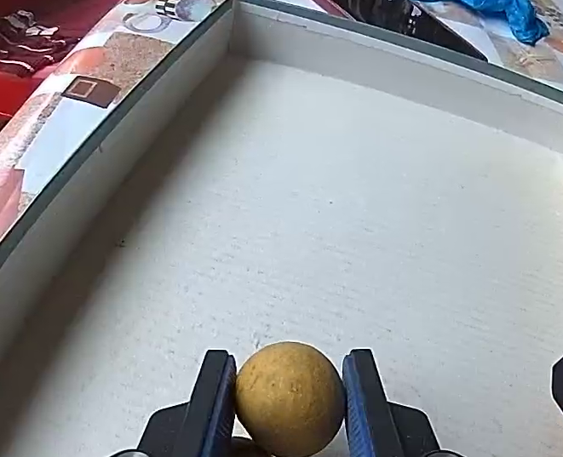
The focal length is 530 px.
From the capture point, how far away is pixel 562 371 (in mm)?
104

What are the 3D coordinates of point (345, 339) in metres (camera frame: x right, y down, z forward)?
(0.020, 0.035, 0.164)

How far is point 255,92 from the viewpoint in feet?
0.84

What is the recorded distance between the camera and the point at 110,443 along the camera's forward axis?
0.424ft

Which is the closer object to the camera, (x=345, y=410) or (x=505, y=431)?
(x=345, y=410)

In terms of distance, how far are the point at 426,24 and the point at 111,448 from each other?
0.33 meters

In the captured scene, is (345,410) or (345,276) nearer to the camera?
(345,410)

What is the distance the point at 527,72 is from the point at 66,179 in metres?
0.32

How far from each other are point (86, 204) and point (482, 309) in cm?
14.6

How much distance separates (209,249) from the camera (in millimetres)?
182

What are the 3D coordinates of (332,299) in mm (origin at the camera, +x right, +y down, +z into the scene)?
(17, 24, 175)

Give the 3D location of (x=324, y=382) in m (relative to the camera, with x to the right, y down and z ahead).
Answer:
(0.009, 0.033, 0.109)

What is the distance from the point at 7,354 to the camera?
14.1cm

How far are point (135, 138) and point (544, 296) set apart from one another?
0.17 metres

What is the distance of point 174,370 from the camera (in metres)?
0.15

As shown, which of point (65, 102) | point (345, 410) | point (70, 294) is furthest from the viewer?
point (65, 102)

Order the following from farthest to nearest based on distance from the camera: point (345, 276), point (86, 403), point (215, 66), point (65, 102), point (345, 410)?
point (215, 66) > point (65, 102) > point (345, 276) > point (86, 403) > point (345, 410)

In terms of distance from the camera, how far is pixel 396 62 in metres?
0.27

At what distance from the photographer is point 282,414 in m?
0.10

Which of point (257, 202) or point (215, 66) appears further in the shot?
point (215, 66)

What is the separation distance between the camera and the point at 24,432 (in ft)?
0.41

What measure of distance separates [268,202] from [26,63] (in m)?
0.67

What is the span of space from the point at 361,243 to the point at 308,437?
0.10m
